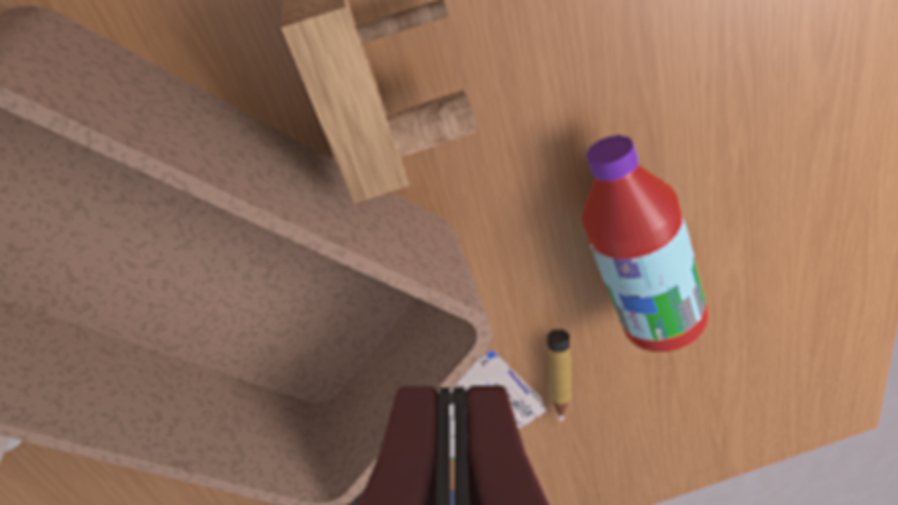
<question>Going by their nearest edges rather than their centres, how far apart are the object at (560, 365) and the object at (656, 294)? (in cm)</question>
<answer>4</answer>
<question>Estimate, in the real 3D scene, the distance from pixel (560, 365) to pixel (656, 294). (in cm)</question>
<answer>12</answer>
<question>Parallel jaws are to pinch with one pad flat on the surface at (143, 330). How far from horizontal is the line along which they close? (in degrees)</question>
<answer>90</answer>
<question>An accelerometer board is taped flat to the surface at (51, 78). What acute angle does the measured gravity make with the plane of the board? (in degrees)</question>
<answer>0</answer>
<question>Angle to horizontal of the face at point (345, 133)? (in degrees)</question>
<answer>0</answer>
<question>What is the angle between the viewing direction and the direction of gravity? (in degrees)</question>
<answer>36</answer>
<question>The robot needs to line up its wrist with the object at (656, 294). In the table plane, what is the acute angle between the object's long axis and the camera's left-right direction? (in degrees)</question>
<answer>66</answer>
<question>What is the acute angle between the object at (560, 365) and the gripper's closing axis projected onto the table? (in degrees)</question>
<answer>84</answer>
